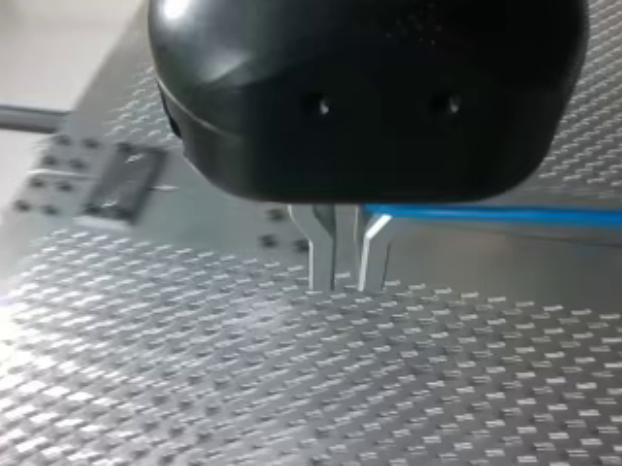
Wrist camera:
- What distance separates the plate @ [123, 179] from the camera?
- approximately 563 millimeters
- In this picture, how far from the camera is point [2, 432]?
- approximately 421 millimeters
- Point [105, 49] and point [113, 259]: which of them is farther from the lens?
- point [105, 49]
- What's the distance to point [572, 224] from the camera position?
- approximately 495 millimeters
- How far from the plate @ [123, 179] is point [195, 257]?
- approximately 122 millimeters
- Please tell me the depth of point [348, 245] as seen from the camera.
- approximately 499 millimeters
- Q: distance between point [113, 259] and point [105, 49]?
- approximately 1712 millimeters
